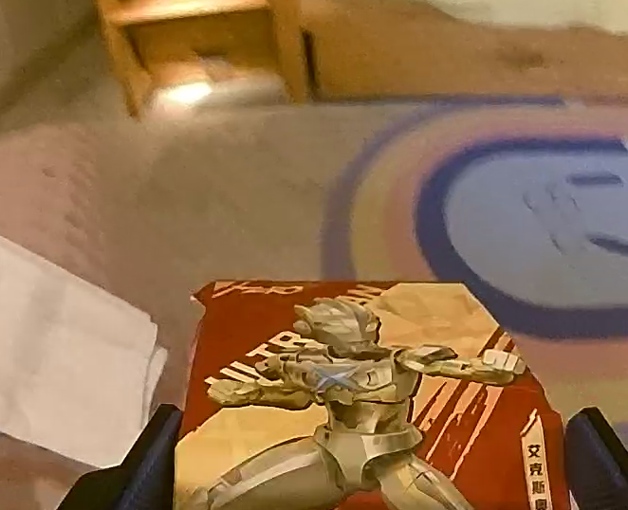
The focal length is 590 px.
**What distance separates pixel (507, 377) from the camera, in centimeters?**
12.6 cm.

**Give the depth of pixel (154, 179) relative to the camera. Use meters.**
1.216 m.

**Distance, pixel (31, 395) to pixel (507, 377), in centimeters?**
14.9 cm.

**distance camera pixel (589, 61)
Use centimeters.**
117.7 cm.

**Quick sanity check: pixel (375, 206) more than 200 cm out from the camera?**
Nope.

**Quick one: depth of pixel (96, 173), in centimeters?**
53.4 cm.

